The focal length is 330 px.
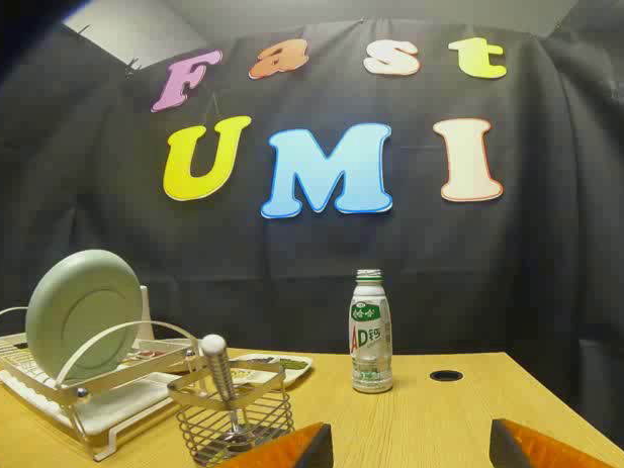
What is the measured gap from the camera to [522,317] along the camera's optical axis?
66.4 cm

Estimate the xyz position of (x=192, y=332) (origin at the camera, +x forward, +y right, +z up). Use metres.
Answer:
(0.876, -0.360, -0.292)

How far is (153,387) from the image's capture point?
411mm

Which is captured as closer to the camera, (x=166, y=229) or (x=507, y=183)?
(x=507, y=183)

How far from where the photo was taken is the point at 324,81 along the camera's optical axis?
96.6 centimetres

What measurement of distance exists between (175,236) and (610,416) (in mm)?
1269

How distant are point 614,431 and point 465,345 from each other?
17.94 inches

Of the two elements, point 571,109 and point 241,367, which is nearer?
point 241,367

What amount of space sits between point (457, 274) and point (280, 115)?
2.420ft

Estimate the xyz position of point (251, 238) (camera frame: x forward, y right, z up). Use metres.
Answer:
(0.892, -0.165, -0.007)

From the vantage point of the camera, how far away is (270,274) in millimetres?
858

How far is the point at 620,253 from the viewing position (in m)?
0.501

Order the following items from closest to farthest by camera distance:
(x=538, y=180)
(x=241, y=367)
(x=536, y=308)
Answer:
(x=241, y=367) → (x=536, y=308) → (x=538, y=180)

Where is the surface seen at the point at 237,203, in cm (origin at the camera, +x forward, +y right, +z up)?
(92.4, -21.5, 10.3)

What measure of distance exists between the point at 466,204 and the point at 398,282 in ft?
0.942

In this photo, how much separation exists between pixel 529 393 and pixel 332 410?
26.7 cm

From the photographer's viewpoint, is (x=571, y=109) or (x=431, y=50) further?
(x=431, y=50)

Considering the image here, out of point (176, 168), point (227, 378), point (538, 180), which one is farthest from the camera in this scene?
point (176, 168)

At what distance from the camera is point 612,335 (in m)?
0.466

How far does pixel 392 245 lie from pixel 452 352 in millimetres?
339

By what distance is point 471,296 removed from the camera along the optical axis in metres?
0.714

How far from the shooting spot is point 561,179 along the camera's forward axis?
68.5 centimetres

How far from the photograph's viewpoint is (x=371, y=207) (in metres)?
0.831
